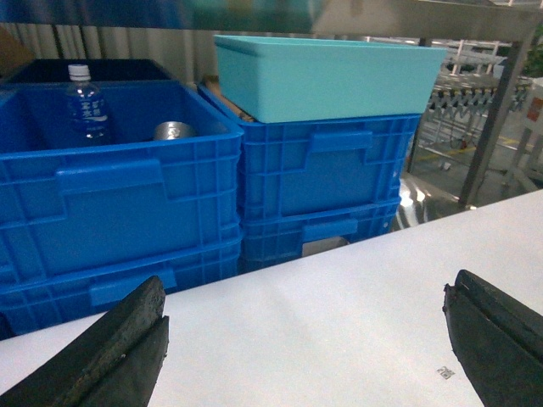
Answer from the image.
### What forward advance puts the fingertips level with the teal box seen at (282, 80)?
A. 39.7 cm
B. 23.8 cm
A

